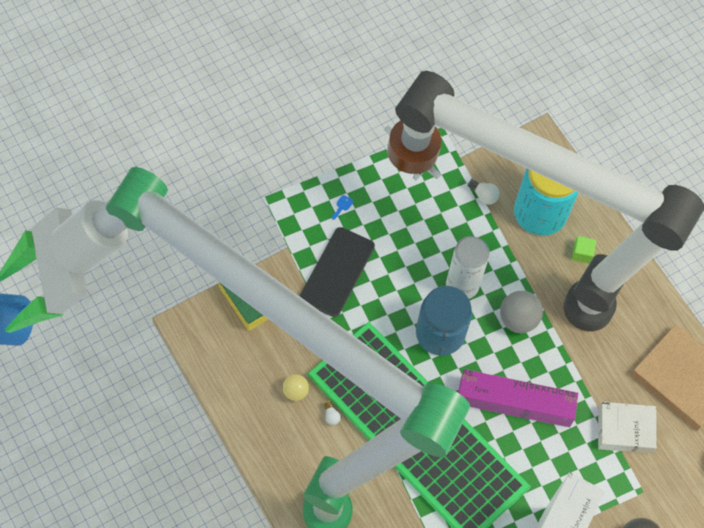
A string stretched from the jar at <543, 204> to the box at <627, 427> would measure 37 centimeters.
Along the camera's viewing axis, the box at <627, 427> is 225 centimeters out.
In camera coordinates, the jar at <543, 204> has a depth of 230 centimeters.
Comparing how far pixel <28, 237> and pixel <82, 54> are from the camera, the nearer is pixel <28, 237>.
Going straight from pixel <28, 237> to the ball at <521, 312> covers 76 centimeters.
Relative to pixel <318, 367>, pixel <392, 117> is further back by 95 centimeters.
